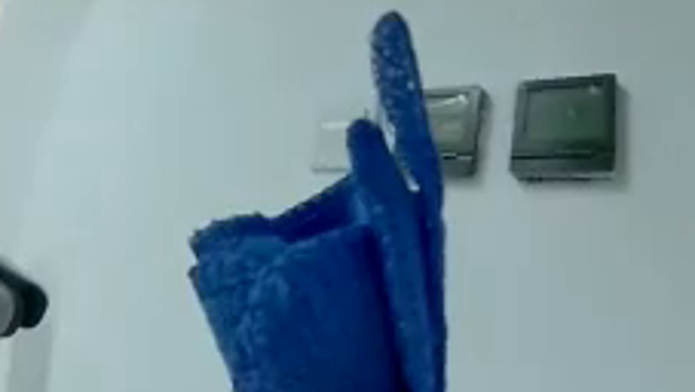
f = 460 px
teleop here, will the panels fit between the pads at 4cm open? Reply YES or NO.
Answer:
NO
